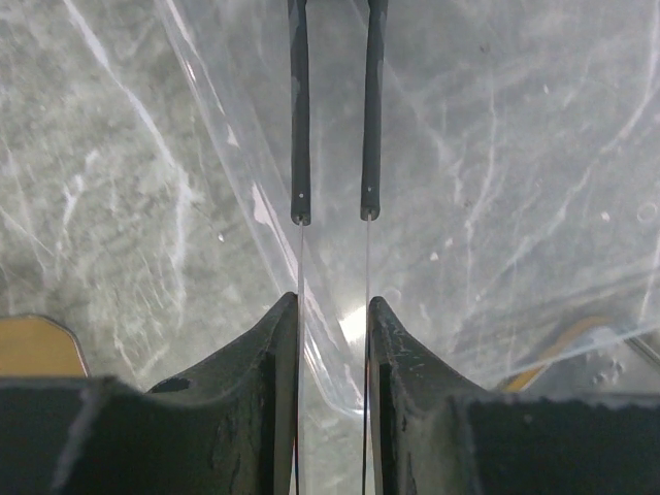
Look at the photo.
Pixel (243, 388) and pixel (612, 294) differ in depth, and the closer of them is pixel (243, 388).
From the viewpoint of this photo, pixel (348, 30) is 20 cm away.
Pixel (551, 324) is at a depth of 25 cm.
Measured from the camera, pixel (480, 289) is 24 cm away.
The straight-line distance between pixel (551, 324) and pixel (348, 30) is 19 cm.
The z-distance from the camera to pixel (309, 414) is 27 cm.
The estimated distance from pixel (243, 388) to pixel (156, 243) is 18 cm.
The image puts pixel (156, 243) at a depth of 23 cm.
